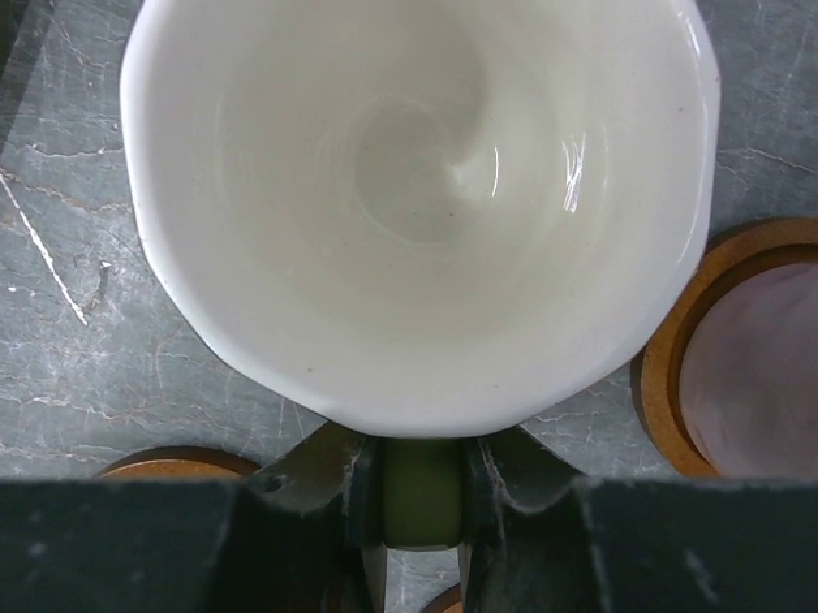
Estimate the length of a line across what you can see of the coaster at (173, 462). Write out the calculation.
Real span ≈ 5.0 cm
Edges: (116, 462), (253, 462)
Apparent span = 253 - 116 = 137 px
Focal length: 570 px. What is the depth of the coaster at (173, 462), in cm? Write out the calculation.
Depth = focal length * real span / apparent span = 570 * 5.0 / 137 = 20.8 cm
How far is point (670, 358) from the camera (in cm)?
20.3
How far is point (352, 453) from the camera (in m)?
0.088
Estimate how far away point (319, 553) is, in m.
0.050
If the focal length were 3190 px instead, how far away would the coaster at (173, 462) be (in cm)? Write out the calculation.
Depth = focal length * real span / apparent span = 3190 * 5.0 / 137 = 116.4 cm
